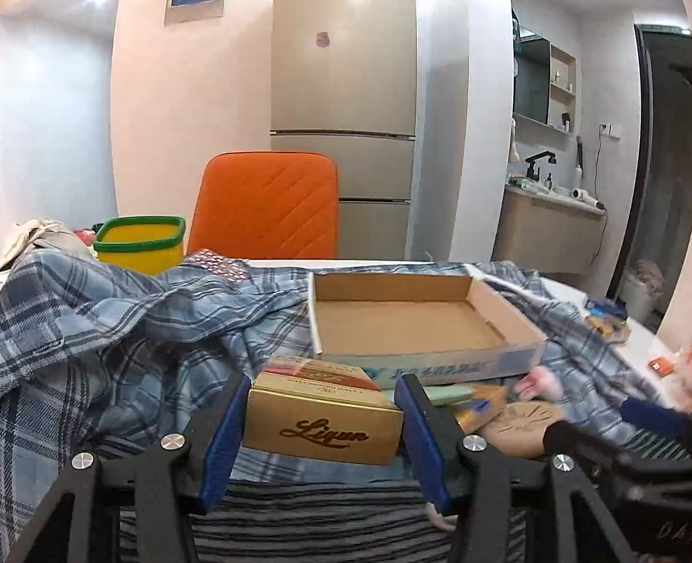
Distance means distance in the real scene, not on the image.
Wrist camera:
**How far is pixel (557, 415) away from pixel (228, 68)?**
Around 173.7 centimeters.

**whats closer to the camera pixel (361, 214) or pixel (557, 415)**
Pixel (557, 415).

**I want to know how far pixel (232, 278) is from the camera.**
Around 44.0 centimeters.

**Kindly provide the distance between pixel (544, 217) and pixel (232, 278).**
Around 151.9 centimeters.

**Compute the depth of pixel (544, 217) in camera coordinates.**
Around 136.8 centimeters.

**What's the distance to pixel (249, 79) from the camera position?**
Around 131.1 centimeters.

